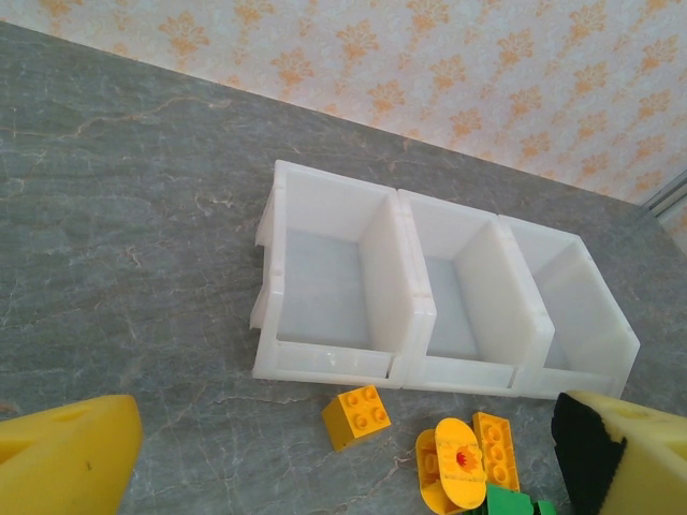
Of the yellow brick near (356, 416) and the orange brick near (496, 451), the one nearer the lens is the yellow brick.
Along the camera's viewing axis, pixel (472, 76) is 61.2 centimeters out.
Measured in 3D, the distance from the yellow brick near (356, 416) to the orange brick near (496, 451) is 14.3 centimeters.
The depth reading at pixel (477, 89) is 62.7 centimeters.
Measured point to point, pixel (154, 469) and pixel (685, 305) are 75.8 centimeters apart.
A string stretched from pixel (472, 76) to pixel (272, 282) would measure 48.9 centimeters.
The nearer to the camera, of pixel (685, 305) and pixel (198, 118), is pixel (198, 118).
